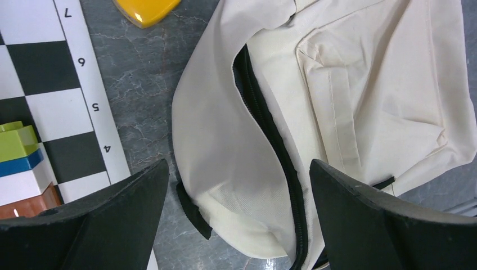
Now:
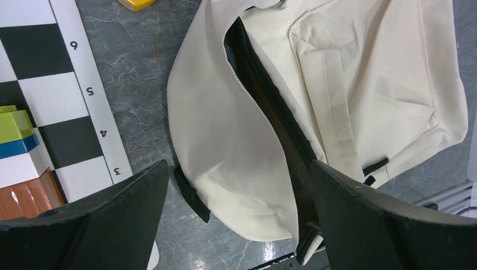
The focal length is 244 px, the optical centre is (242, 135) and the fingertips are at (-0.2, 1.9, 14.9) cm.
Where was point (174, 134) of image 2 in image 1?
[177, 151]
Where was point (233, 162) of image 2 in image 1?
[234, 184]
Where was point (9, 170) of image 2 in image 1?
[11, 188]
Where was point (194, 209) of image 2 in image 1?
[195, 225]
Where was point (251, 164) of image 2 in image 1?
[252, 187]
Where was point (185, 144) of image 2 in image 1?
[187, 161]
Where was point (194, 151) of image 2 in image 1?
[196, 169]
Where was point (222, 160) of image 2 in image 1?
[223, 180]
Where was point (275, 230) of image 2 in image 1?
[276, 248]
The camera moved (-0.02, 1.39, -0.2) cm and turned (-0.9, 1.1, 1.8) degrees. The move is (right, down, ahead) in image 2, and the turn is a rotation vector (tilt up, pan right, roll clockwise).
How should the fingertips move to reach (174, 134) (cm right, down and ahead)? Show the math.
Match in image 1: (177, 151)
Lens distortion: small
Corrected for the turn = (177, 151) rotated by (0.9, -1.1, -1.8) degrees = (173, 149)
Parallax in y = 149 - 134 = 15 px
Pixels from centre = 149 - 135 = 14 px
Depth = (focal length * move down - pixels from centre * move ahead) / parallax = (244 * 1.39 - 14 * (-0.2)) / 15 = (339.16 - (-2.8)) / 15 = 341.96 / 15 = 22.8 cm
Right of the camera = (x - centre x) * depth / focal length = (174 - 242) * 22.8 / 244 = -6.4 cm
Down from the camera = (y - centre y) * depth / focal length = (134 - 135) * 22.8 / 244 = -0.1 cm
Offset = (right, down, depth) - fingertips = (-6.4, -0.1, 22.8) - (-0.2, 1.9, 14.9) = (-6.2, -2.0, 7.9) cm
Between the fingers? no
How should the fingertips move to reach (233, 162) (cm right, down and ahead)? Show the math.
Match in image 1: (234, 184)
Lens distortion: small
Corrected for the turn = (234, 184) rotated by (0.9, -1.1, -1.8) degrees = (231, 180)
Parallax in y = 180 - 162 = 18 px
Pixels from centre = 180 - 135 = 45 px
Depth = (focal length * move down - pixels from centre * move ahead) / parallax = (244 * 1.39 - 45 * (-0.2)) / 18 = (339.16 - (-9)) / 18 = 348.16 / 18 = 19.3 cm
Right of the camera = (x - centre x) * depth / focal length = (233 - 242) * 19.3 / 244 = -0.7 cm
Down from the camera = (y - centre y) * depth / focal length = (162 - 135) * 19.3 / 244 = 2.1 cm
Offset = (right, down, depth) - fingertips = (-0.7, 2.1, 19.3) - (-0.2, 1.9, 14.9) = (-0.5, 0.2, 4.4) cm
Between the fingers? no
